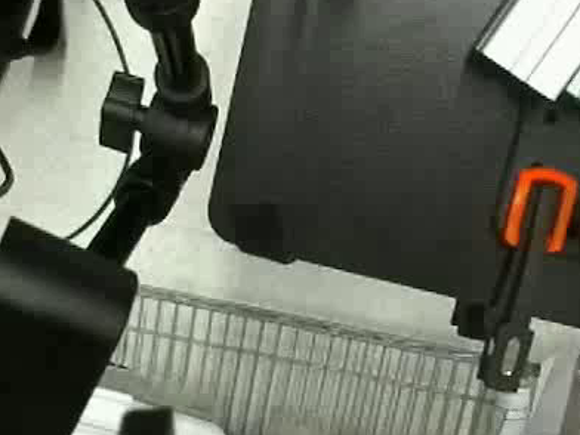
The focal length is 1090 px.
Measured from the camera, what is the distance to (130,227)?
0.471 metres

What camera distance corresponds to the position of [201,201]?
53.57 inches

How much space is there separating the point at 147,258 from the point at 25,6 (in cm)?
33.7

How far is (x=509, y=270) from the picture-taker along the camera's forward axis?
544 millimetres

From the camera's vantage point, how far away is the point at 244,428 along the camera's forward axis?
1350mm

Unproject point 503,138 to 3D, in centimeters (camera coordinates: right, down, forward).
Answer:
(10.5, -3.8, 54.3)

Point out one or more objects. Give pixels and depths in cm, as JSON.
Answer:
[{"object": "jointed stand", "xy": [48, 321], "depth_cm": 24.1}]

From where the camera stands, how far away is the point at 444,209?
55.3cm

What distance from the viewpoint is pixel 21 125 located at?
138.0cm

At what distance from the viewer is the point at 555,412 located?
1.231m

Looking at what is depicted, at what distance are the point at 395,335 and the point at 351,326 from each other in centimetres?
6.1

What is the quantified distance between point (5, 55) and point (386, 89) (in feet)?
2.542

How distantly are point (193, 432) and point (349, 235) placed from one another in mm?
609

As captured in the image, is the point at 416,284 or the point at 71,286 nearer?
the point at 71,286

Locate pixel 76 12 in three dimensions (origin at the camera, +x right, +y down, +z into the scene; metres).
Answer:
(-0.259, -0.245, 1.345)

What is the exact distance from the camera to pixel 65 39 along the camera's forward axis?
53.30 inches

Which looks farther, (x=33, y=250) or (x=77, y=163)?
(x=77, y=163)

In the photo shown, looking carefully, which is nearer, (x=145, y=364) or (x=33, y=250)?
(x=33, y=250)
